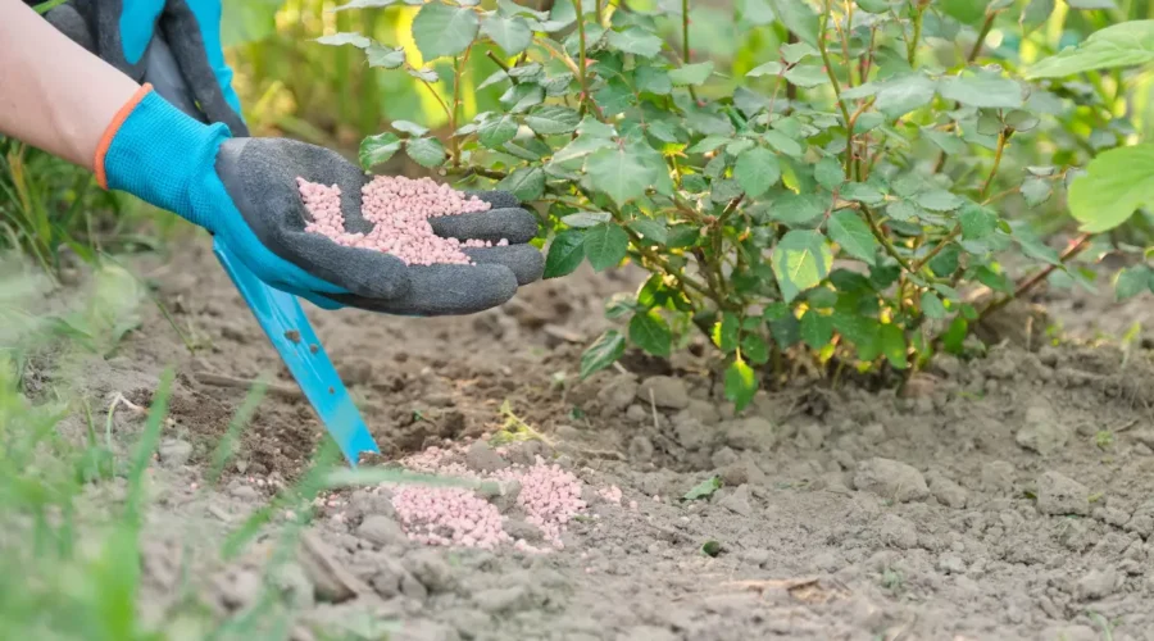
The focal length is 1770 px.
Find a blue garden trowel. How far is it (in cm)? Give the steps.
Position in the image: (303, 357)
Opposite edges: (218, 239), (367, 451)
Apparent size = √((367 − 218)² + (451 − 239)²) = 259 px
Actual size ≈ 14.7 cm
Distance = focal length × actual size / apparent size = 1770 × 14.7 / 259 = 100.5 cm
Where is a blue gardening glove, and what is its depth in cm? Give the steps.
Position in the image: (280, 217)
Opposite edges: (103, 144), (514, 290)
Apparent size = √((514 − 103)² + (290 − 144)²) = 436 px
Actual size ≈ 22.8 cm
Distance = focal length × actual size / apparent size = 1770 × 22.8 / 436 = 92.6 cm
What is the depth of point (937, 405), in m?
1.052
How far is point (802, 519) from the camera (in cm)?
93.4
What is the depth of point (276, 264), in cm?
90.8
